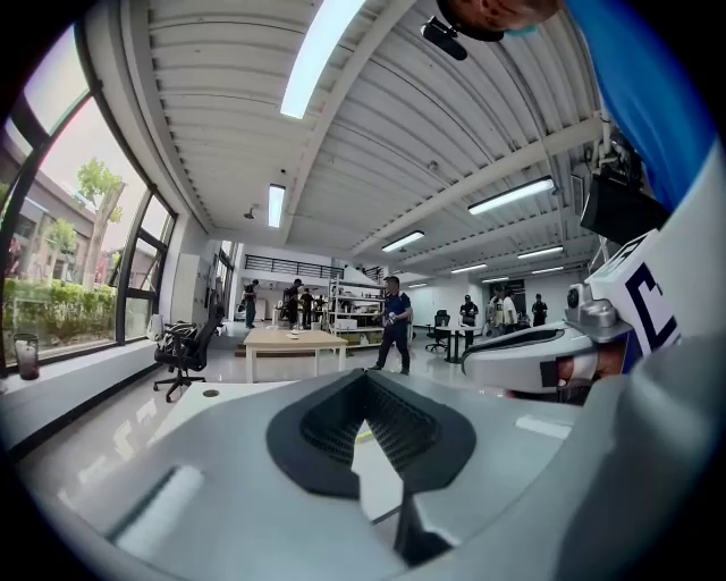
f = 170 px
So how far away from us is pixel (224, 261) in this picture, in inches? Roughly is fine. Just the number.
177
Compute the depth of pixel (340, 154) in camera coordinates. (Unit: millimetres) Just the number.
1698
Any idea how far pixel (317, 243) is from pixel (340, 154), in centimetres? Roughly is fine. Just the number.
296
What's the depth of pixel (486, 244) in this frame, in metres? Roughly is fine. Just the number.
3.79
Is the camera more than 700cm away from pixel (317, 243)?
nope
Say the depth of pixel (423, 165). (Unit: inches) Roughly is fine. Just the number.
70
